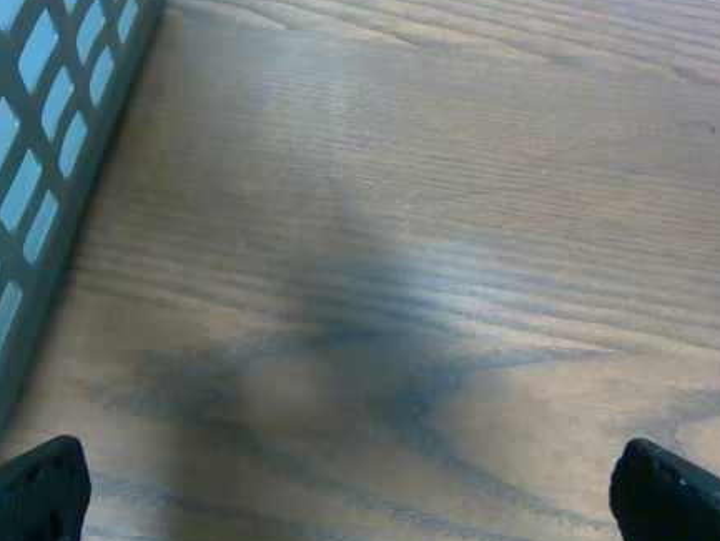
How far does the camera sit from point x=504, y=308?
Answer: approximately 0.248 metres
How far does the camera sit from point x=190, y=453?
Answer: approximately 0.203 metres
How far does the camera sit from point x=423, y=523?
Answer: approximately 0.204 metres
How far does the camera sit from point x=604, y=377?
Answer: approximately 0.240 metres
How far does the camera sit from point x=507, y=228?
Answer: approximately 0.267 metres
